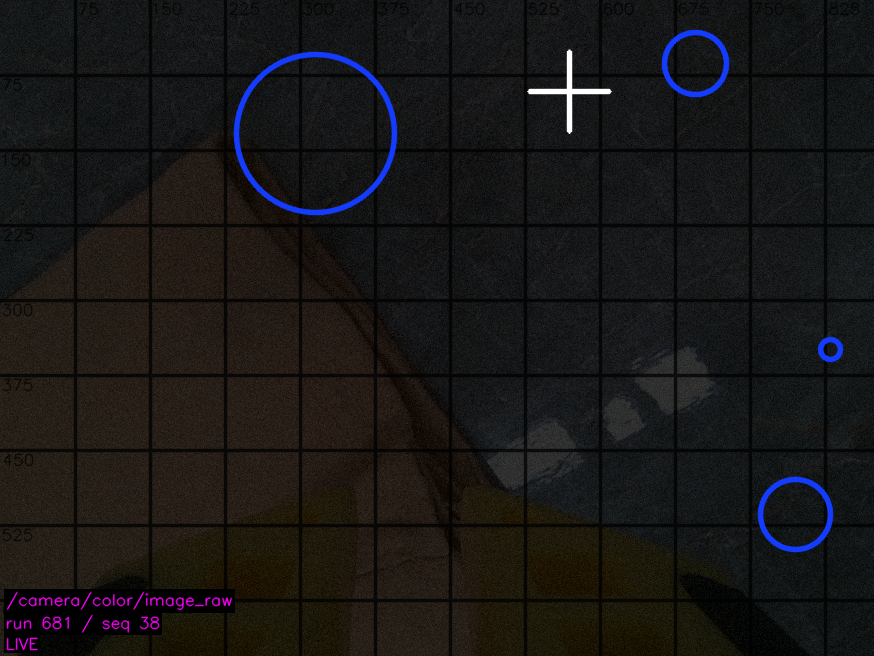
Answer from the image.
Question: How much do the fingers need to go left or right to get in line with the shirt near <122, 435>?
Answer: From here, 8 cm to the left.

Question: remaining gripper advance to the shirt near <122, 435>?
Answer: 6 cm ahead.

